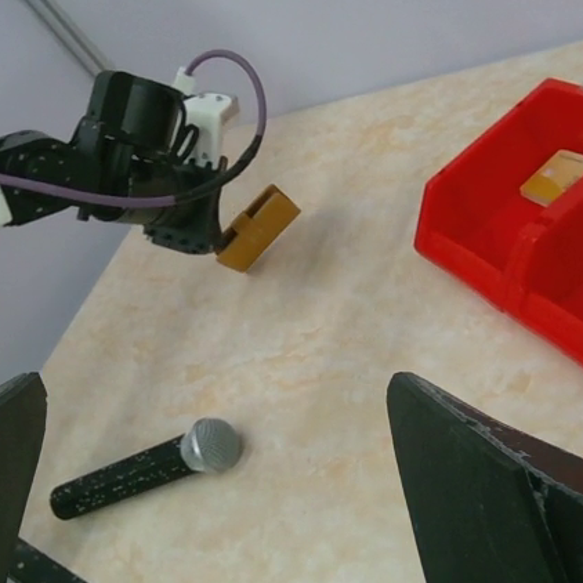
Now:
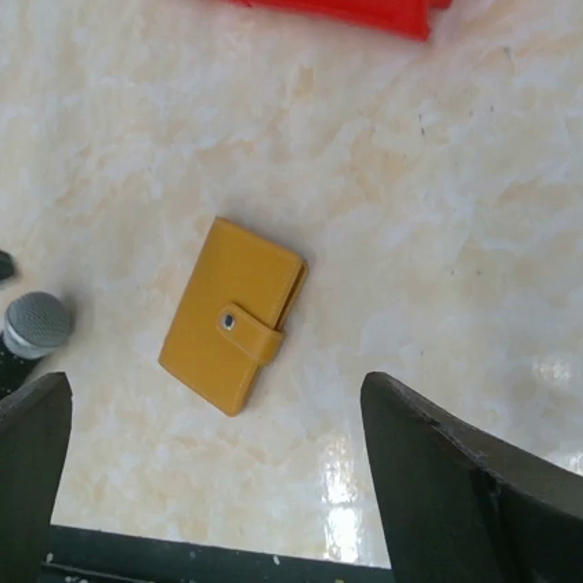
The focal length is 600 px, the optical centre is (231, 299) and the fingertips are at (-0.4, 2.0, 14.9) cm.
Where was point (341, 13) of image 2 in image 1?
[578, 356]
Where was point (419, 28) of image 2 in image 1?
out of view
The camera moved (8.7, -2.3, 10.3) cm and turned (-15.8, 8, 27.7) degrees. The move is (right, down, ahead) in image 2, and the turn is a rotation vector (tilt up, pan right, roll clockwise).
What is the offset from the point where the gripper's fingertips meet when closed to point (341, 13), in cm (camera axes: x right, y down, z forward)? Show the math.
Same point in image 1: (578, 356)
Lens distortion: small
With the camera's turn undone = (578, 356) rotated by (15.8, -8, -27.7) degrees = (438, 50)
Disparity in x = 438 - 341 = 97 px
Pixels from centre = 438 - 231 = 207 px
Depth = (focal length * move right - pixels from centre * move ahead) / disparity = (600 * 8.7 - 207 * 10.3) / 97 = (5220 - 2132.1) / 97 = 3087.9 / 97 = 31.8 cm
Right of the camera ~ 5.9 cm
Down from the camera ~ -15.4 cm
From the fingertips = (right, down, depth) - fingertips = (5.9, -15.4, 31.8) - (-0.4, 2.0, 14.9) = (6.3, -17.4, 16.9) cm
Between the fingers? no
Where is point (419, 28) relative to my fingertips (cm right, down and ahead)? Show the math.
Same point in image 1: out of view, so can't triangulate
Depth by eye ~ 28.2 cm
Right of the camera ~ 8.9 cm
Down from the camera ~ -12.9 cm
From the fingertips = (right, down, depth) - fingertips = (8.9, -12.9, 28.2) - (-0.4, 2.0, 14.9) = (9.3, -14.9, 13.3) cm
Between the fingers? no
